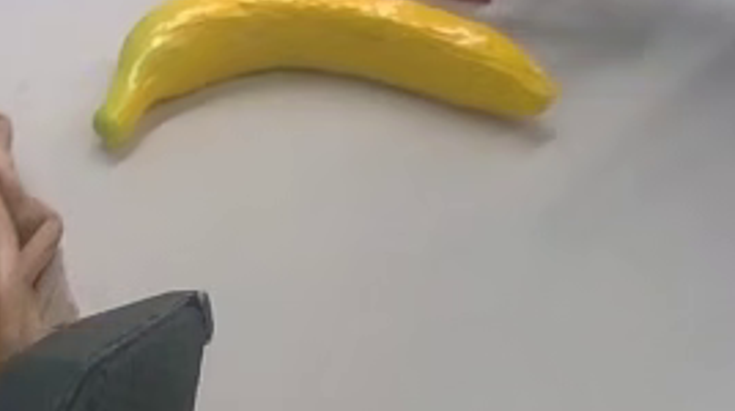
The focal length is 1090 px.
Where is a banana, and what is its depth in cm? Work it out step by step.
Pixel: (218, 34)
Endpoints: (115, 67), (509, 38)
Span in pixels = sqrt((509 - 115)^2 + (67 - 38)^2) = 395 px
True span: about 13.3 cm
Distance = focal length * true span / span in pixels = 1090 * 13.3 / 395 = 36.7 cm
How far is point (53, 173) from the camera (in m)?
0.342
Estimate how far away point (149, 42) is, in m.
0.363
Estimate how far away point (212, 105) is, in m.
0.376
